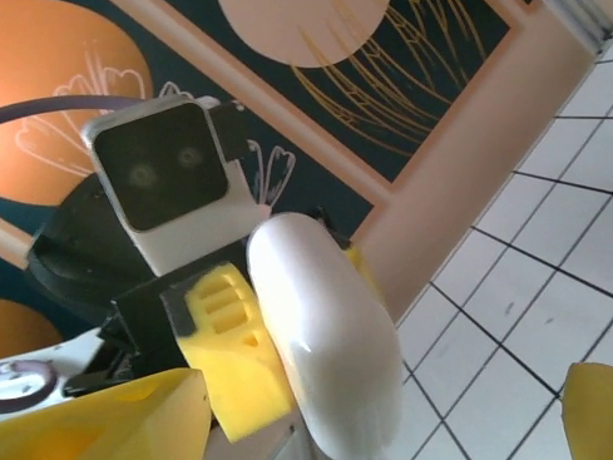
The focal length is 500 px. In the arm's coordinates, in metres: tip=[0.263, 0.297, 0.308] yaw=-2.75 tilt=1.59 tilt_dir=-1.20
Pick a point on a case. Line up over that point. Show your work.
Case: pixel (325, 336)
Spot straight below the gripper: below the image
Error right in the image ≈ -0.005 m
Error up in the image ≈ 0.010 m
Image right, in the arm's axes = (cos(yaw), sin(yaw)) = (cos(-2.75), sin(-2.75)) = (-0.924, -0.382)
Image up, in the arm's axes = (-sin(yaw), cos(yaw)) = (0.382, -0.924)
Move = error right * image right + error up * image up = -0.005 * (-0.924, -0.382) + 0.010 * (0.382, -0.924) = (0.008, -0.007) m
Goal = tip + move = (0.263, 0.297) + (0.008, -0.007) = (0.271, 0.290) m
Length of the move = sqrt(0.008^2 + (-0.007)^2) = 0.011 m
Lined up before the move (within 0.02 m)? 0.011 < 0.02, so yes
